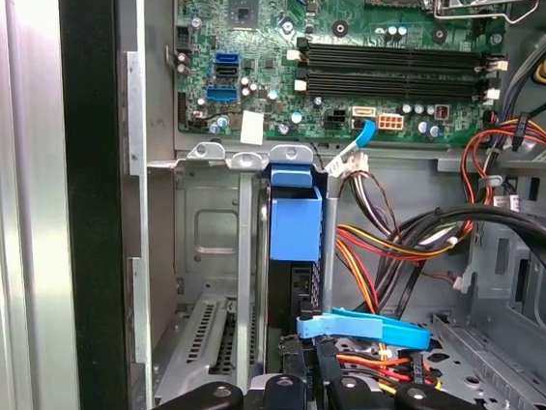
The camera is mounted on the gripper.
In the comparison between point column 140, row 307 and point column 177, row 229, the closer to the camera is point column 140, row 307.
The depth of point column 427, row 15 is 28.7 centimeters.
Point column 221, row 197 lies at roughly 31.3 centimeters from the camera.
In this image, the depth of point column 426, row 59 is roughly 28.6 centimeters.
By my estimate, point column 228, row 202 is 31.3 centimeters from the camera.
Seen from the camera, point column 124, row 8 lies at a depth of 13.7 centimeters.
